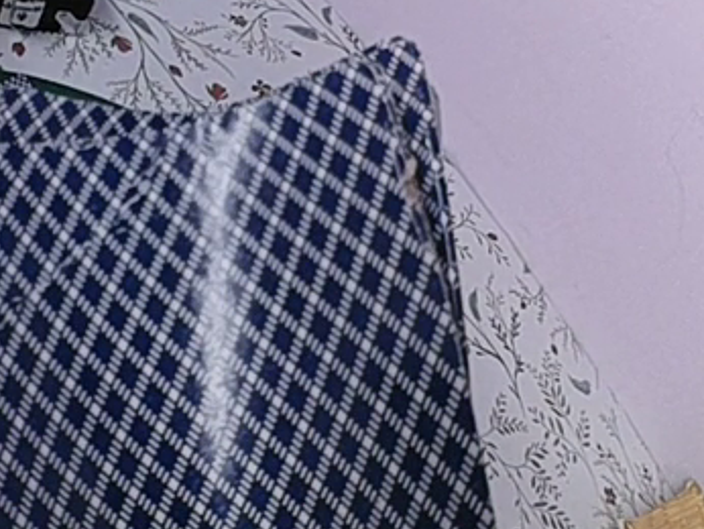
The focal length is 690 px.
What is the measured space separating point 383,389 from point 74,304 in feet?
0.099

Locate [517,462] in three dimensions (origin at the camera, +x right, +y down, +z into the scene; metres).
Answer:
(0.115, 0.136, 0.454)

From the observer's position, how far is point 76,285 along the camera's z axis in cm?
5.9

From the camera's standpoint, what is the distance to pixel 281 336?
0.212ft

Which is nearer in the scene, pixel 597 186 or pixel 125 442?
pixel 125 442

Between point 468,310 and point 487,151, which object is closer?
point 468,310

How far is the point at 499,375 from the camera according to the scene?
1.583ft

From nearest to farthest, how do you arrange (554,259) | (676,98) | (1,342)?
(1,342)
(676,98)
(554,259)

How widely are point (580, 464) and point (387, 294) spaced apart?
47.6 cm

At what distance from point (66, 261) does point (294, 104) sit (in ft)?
0.093

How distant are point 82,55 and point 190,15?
10.8 centimetres

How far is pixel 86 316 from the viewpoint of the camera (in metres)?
0.059

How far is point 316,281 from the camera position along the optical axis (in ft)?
0.220

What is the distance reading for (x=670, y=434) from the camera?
0.530 metres

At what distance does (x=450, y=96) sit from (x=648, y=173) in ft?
0.574

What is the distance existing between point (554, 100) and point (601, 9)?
79 millimetres

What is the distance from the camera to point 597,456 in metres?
0.504

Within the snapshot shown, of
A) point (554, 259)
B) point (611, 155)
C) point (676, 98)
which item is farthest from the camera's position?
point (554, 259)

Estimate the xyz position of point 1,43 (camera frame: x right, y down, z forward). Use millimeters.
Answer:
(-216, -135, 373)

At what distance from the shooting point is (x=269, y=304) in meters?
0.065

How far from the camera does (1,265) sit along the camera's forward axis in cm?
5.6

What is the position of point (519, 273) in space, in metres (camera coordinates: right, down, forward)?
(0.136, 0.009, 0.553)

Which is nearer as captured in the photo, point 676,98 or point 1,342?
point 1,342
